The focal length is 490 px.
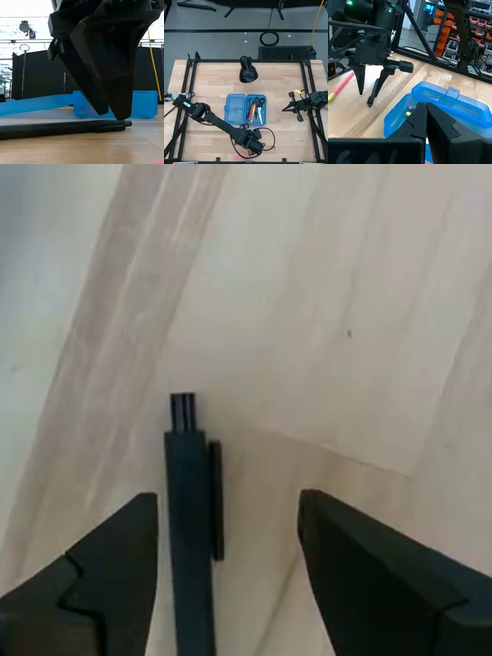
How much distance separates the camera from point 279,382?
12.0cm

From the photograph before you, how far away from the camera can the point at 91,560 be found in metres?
0.070

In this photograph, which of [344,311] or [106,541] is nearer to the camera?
[106,541]

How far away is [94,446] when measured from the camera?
0.116 meters

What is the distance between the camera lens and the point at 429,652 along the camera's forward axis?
0.210 feet

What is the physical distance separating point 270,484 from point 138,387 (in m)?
0.040

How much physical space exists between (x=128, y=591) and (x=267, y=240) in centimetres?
8.5

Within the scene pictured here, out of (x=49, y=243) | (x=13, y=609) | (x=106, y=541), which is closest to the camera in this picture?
(x=13, y=609)

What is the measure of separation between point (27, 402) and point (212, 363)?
0.151 ft

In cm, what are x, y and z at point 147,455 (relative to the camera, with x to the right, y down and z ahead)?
(-2.4, 1.1, 11.7)

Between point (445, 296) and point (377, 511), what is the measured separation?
0.176 feet

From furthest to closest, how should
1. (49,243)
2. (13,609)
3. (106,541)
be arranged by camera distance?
(49,243) > (106,541) > (13,609)

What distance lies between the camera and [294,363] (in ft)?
0.394

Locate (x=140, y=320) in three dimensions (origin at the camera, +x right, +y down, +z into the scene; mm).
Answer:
(-26, -21, 116)

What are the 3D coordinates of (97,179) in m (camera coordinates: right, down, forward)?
(-0.035, -0.055, 0.114)

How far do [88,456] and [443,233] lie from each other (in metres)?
0.100

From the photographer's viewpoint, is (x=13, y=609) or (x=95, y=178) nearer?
(x=13, y=609)

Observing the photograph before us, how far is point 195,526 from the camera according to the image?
0.381ft

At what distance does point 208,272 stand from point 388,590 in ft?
0.260

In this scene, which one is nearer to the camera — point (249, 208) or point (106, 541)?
point (106, 541)

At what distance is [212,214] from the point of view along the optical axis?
0.117m

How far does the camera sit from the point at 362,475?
0.123 metres

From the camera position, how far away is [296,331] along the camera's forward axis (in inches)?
4.72
